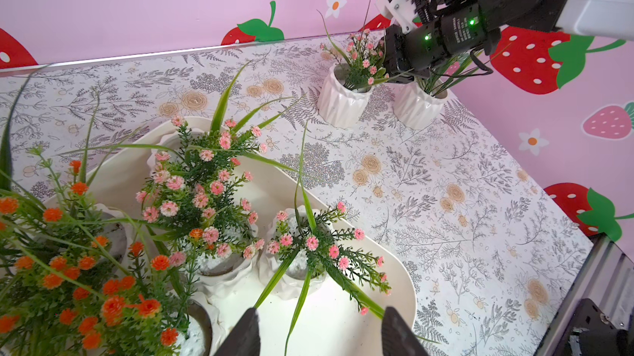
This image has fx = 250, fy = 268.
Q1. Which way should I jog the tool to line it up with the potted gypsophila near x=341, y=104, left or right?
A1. right

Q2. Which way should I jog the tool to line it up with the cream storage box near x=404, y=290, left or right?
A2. right

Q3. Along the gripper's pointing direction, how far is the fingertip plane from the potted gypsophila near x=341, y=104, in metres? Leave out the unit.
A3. 0.389

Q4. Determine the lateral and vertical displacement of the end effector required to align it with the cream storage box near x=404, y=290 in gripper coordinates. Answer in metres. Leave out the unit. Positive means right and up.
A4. (0.094, -0.162)

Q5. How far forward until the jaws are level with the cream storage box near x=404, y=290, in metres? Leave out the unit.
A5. 0.145

